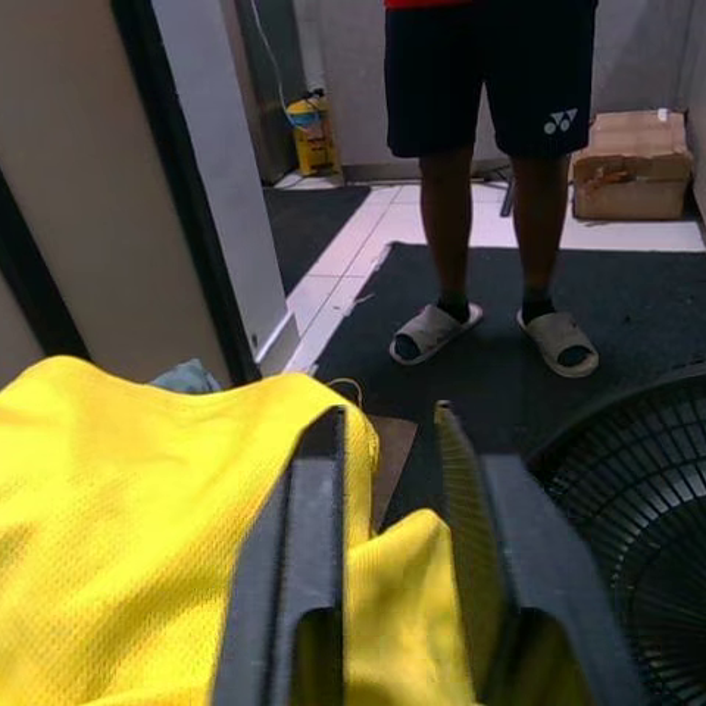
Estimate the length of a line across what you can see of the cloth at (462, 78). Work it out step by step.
Physical size ≈ 33.3 cm
Edges: (386, 78), (590, 78)
Size in the image = 590 − 386 = 204 px
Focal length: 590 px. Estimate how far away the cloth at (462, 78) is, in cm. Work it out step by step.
Distance = focal length × physical size / size in the image = 590 × 33.3 / 204 = 96.3 cm
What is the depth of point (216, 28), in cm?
101.6
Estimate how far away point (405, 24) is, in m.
0.961
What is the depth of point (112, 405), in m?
0.191
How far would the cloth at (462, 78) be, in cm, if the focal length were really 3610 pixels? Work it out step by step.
Distance = focal length × physical size / size in the image = 3610 × 33.3 / 204 = 589.3 cm
